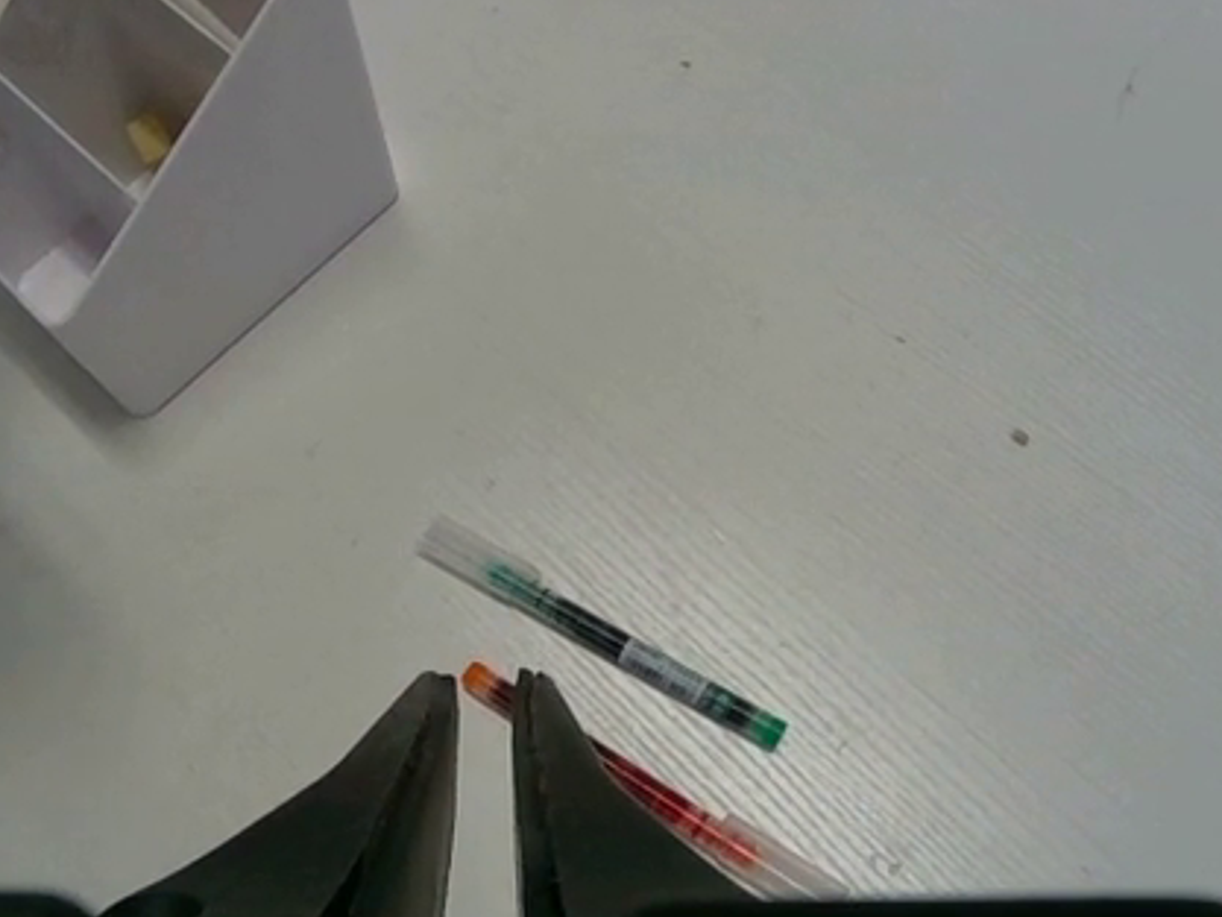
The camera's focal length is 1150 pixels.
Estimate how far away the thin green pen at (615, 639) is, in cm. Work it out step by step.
Real size ≈ 14.0 cm
Endpoints: (428, 534), (783, 734)
Size in pixels = sqrt((783 - 428)^2 + (734 - 534)^2) = 407 px
Distance from the camera = focal length * real size / size in pixels = 1150 * 14.0 / 407 = 39.6 cm
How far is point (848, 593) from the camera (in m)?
0.39
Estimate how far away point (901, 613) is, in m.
0.39
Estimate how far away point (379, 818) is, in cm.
9.6
